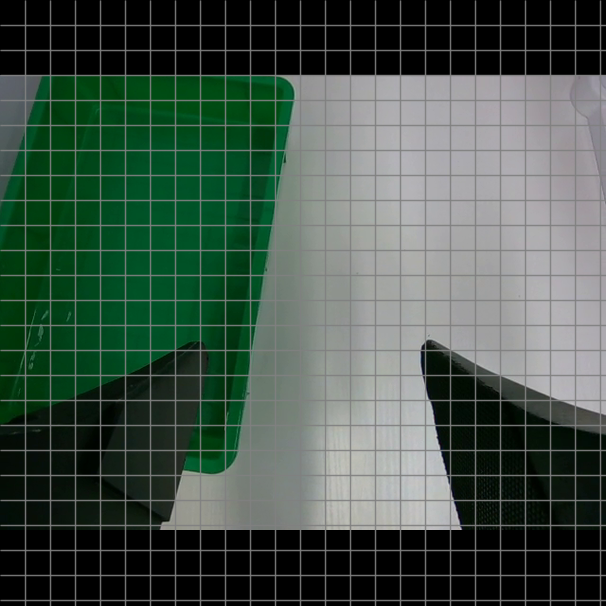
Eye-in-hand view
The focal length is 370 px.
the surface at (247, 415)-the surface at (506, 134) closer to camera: surface at (247, 415)
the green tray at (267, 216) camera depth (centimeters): 33.6
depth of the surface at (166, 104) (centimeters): 40.2
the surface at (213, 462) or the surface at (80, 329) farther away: surface at (80, 329)
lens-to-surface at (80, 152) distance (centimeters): 40.3
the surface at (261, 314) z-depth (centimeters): 37.6
